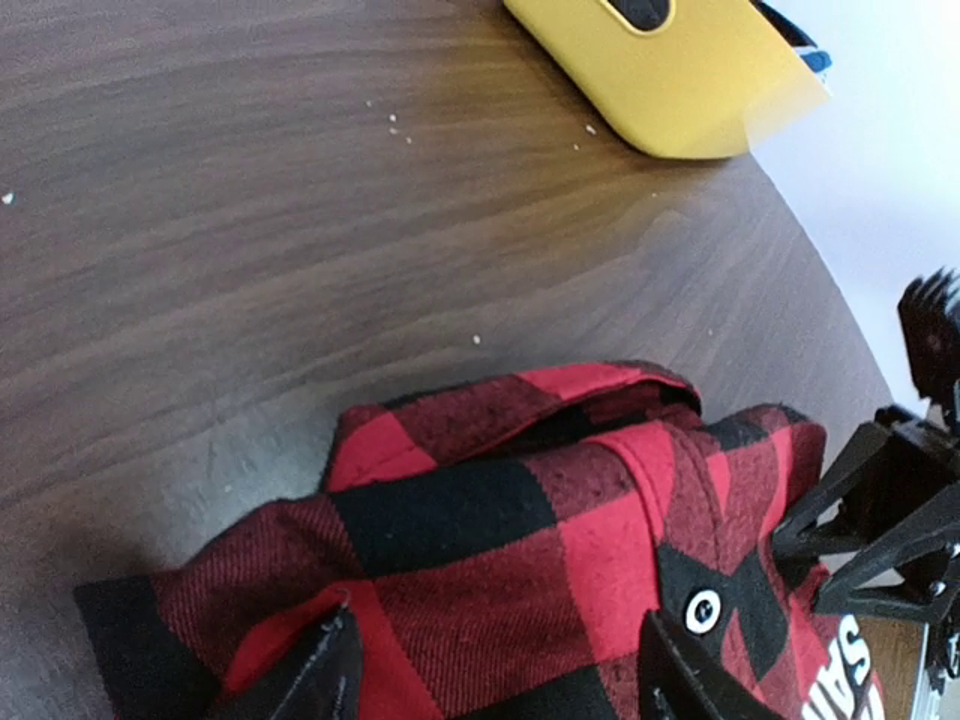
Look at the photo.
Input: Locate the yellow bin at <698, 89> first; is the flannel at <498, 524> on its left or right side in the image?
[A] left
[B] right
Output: [A] left
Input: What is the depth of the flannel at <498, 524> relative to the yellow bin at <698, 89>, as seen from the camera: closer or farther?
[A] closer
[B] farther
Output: [A] closer
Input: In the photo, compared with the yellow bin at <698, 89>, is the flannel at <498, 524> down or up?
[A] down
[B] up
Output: [A] down
